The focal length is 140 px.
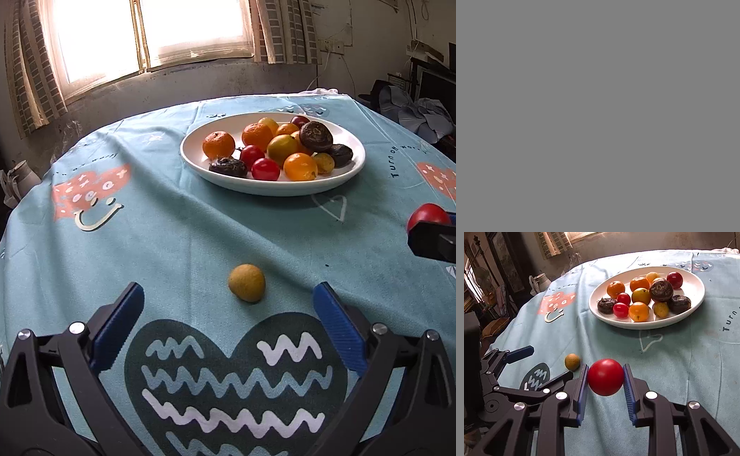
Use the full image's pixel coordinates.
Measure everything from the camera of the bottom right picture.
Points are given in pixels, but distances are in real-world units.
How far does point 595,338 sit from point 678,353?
0.148m

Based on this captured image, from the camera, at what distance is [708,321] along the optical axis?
0.190m

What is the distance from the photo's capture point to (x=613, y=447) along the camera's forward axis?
128 mm

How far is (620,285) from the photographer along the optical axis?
0.312m

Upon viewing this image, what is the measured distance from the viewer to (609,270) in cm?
46.1

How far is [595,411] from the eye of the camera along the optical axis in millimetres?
171

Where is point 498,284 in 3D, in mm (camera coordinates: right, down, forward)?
(-1591, -858, 1640)

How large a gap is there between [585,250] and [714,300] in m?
1.218

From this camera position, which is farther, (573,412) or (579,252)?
(579,252)

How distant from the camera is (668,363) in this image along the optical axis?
0.178 meters

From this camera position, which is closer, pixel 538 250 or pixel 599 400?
pixel 599 400

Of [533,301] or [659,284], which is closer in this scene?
[659,284]

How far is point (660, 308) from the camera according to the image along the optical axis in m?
0.222

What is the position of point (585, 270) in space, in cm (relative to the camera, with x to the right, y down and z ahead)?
(-7.3, -31.8, 56.6)

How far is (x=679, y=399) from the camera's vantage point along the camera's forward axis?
140 millimetres

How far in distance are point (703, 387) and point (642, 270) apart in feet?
1.127

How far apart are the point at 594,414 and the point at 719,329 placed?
0.222 m
